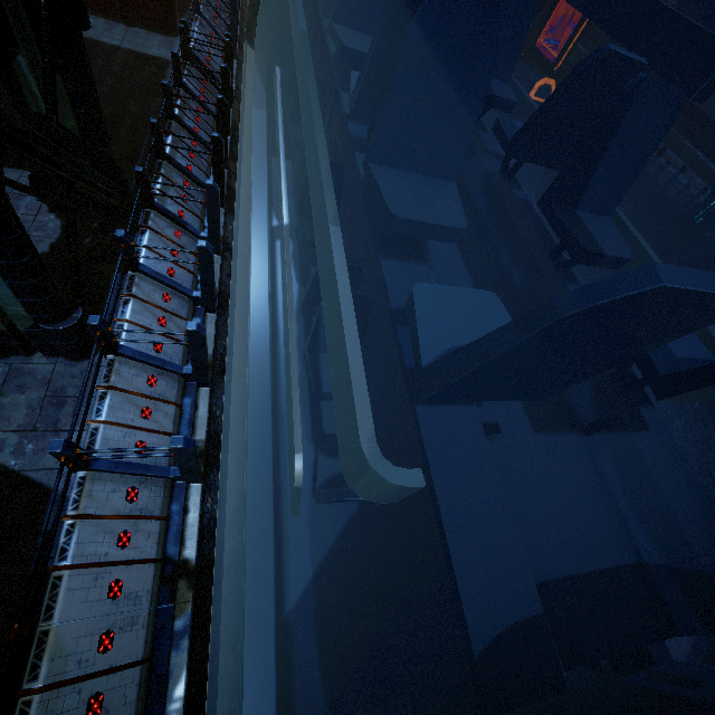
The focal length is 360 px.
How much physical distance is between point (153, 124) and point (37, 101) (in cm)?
130

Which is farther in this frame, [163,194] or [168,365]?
[163,194]

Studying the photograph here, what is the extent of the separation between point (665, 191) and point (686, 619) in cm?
1574

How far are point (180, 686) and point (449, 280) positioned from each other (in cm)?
407

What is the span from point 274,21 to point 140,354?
5.13m

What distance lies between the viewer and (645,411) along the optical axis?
1942 mm

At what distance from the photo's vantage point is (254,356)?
2689 mm

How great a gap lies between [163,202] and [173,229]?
0.45 meters

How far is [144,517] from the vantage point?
3348mm

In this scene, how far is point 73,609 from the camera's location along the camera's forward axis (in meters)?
2.71

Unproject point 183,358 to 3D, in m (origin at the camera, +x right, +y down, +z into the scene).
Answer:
(-2.15, 0.01, 4.43)

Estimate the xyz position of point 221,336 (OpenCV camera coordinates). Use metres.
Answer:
(-2.03, -0.31, 5.34)

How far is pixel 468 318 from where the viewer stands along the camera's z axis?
4.70ft

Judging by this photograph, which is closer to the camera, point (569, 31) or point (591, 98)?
point (591, 98)

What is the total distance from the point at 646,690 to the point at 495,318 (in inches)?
93.0

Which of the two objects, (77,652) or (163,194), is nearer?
(77,652)

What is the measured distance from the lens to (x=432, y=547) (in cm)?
307

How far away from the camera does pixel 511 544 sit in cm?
132

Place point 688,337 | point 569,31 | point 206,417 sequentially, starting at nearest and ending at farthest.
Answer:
1. point 688,337
2. point 206,417
3. point 569,31

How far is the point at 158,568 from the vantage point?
3.30 m

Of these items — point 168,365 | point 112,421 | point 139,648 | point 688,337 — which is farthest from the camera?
point 168,365

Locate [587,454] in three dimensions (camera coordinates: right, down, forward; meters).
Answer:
(1.21, 0.51, 1.88)

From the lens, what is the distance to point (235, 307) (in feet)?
19.6
